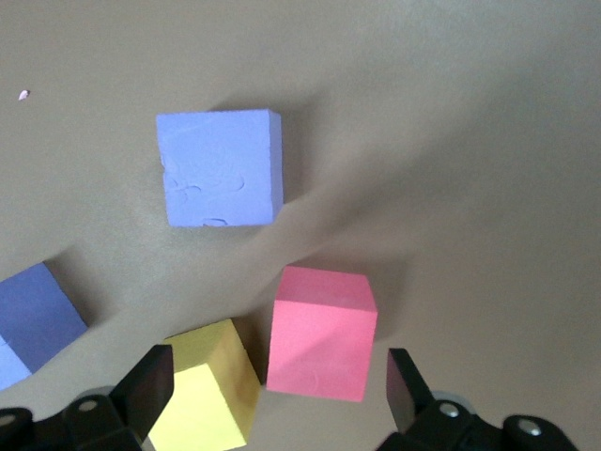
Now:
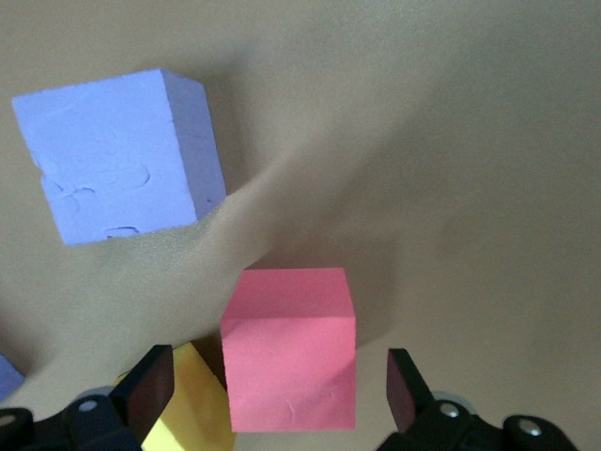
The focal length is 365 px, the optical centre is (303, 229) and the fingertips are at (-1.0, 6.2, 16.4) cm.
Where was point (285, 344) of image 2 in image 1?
[320, 326]
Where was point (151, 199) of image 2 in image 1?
[242, 201]
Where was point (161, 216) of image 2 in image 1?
[247, 215]
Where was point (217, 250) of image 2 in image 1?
[266, 246]
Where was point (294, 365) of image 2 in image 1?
[324, 344]
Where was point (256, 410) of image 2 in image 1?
[289, 374]
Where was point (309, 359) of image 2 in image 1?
[336, 340]
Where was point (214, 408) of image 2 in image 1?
[243, 375]
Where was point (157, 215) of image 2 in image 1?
[244, 214]
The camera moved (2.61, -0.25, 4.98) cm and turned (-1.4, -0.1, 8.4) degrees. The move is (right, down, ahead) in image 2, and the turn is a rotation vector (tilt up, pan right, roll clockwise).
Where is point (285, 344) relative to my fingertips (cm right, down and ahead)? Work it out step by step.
Match in image 1: (320, 326)
Lens distortion: small
Without the rotation = (320, 326) rotated by (1.4, 0.1, -8.4) degrees = (334, 313)
Disparity in x = 334 − 285 = 49 px
Pixels from centre = 334 − 303 = 31 px
Depth = (focal length × move right − pixels from centre × move ahead) ÷ disparity = (365 × 2.61 − 31 × 4.98) ÷ 49 = (952.65 − 154.38) ÷ 49 = 798.27 ÷ 49 = 16.3 cm
Right of the camera = (x − centre x) × depth ÷ focal length = (285 − 303) × 16.3 ÷ 365 = -0.8 cm
Down from the camera = (y − centre y) × depth ÷ focal length = (344 − 229) × 16.3 ÷ 365 = 5.1 cm
Offset = (right, down, depth) − fingertips = (-0.8, 5.1, 16.3) − (-1.0, 6.2, 16.4) = (0.2, -1.1, -0.1) cm
Would the fingertips close on that exact spot? maybe
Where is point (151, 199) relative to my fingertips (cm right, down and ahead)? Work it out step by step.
Match in image 1: (242, 201)
Lens distortion: small
Without the rotation = (242, 201) rotated by (1.4, 0.1, -8.4) degrees = (238, 201)
Disparity in x = 238 − 151 = 87 px
Pixels from centre = 238 − 303 = -65 px
Depth = (focal length × move right − pixels from centre × move ahead) ÷ disparity = (365 × 2.61 − (-65) × 4.98) ÷ 87 = (952.65 − (-323.7)) ÷ 87 = 1276.35 ÷ 87 = 14.7 cm
Right of the camera = (x − centre x) × depth ÷ focal length = (151 − 303) × 14.7 ÷ 365 = -6.1 cm
Down from the camera = (y − centre y) × depth ÷ focal length = (199 − 229) × 14.7 ÷ 365 = -1.2 cm
Offset = (right, down, depth) − fingertips = (-6.1, -1.2, 14.7) − (-1.0, 6.2, 16.4) = (-5.1, -7.4, -1.7) cm
Would the fingertips close on that exact spot? no
